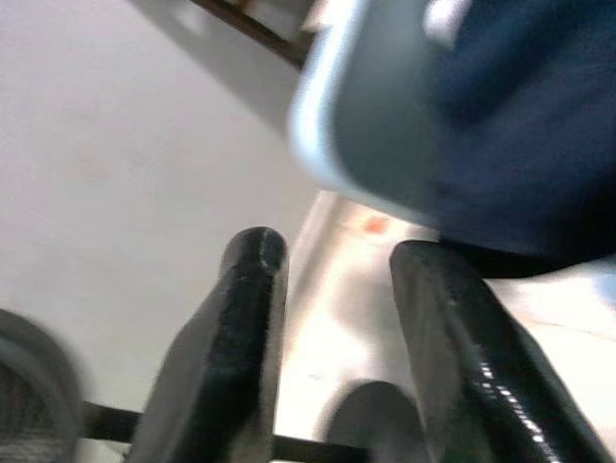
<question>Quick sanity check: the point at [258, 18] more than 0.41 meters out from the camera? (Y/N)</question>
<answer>Y</answer>
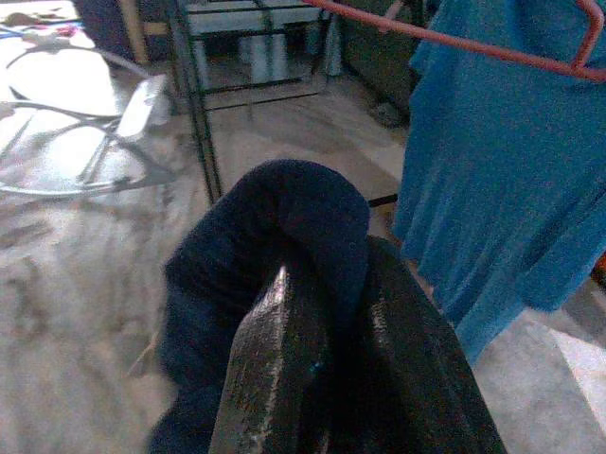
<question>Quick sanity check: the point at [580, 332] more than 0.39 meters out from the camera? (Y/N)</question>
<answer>Y</answer>
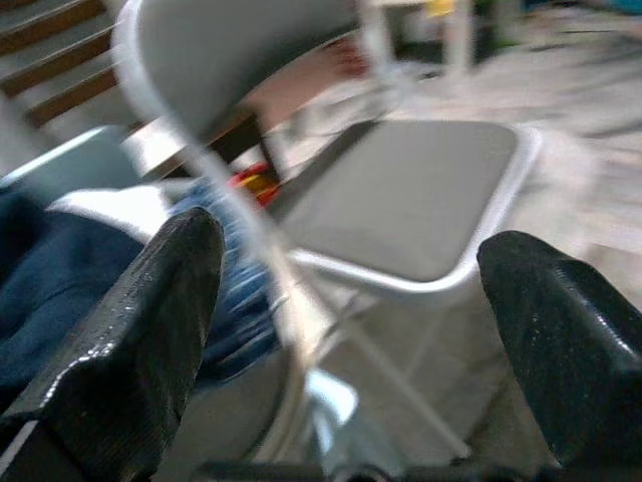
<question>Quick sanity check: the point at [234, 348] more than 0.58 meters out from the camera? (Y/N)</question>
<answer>N</answer>
